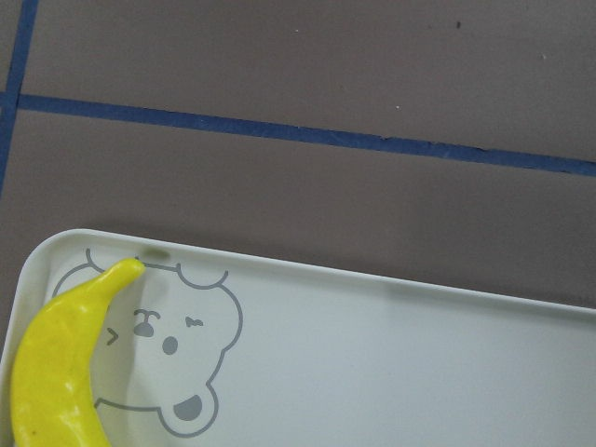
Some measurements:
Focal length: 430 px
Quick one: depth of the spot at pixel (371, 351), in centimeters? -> 26.1 centimeters.
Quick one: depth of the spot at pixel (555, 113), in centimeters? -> 28.2 centimeters.
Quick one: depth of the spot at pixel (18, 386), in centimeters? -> 22.2 centimeters.
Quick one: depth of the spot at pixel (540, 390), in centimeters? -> 26.1 centimeters.
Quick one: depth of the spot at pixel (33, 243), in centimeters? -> 26.3 centimeters.
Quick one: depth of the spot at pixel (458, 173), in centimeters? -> 27.6 centimeters.
